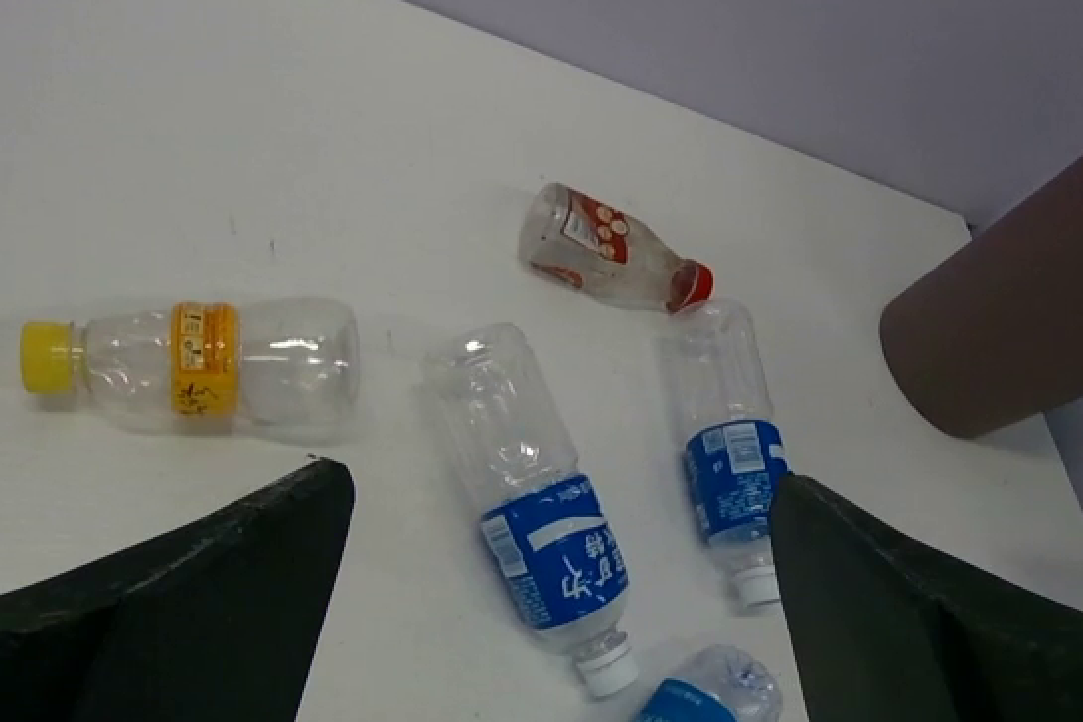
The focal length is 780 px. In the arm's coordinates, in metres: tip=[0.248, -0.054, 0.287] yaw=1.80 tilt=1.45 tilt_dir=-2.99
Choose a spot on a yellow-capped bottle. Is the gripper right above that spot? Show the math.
Yellow-capped bottle: pixel (273, 361)
Spot straight below the gripper: (271, 704)
Error right in the image ≈ -0.039 m
Error up in the image ≈ 0.151 m
Image right, in the arm's axes = (cos(yaw), sin(yaw)) = (cos(1.80), sin(1.80)) = (-0.227, 0.974)
Image up, in the arm's axes = (-sin(yaw), cos(yaw)) = (-0.974, -0.227)
Move = error right · image right + error up · image up = -0.039 · (-0.227, 0.974) + 0.151 · (-0.974, -0.227) = (-0.138, -0.072) m
New position = tip + move = (0.248, -0.054) + (-0.138, -0.072) = (0.110, -0.126) m
Distance to move = √((-0.138)² + (-0.072)²) = 0.156 m
Lined up (within 0.02 m)? 0.156 ≥ 0.02, so no
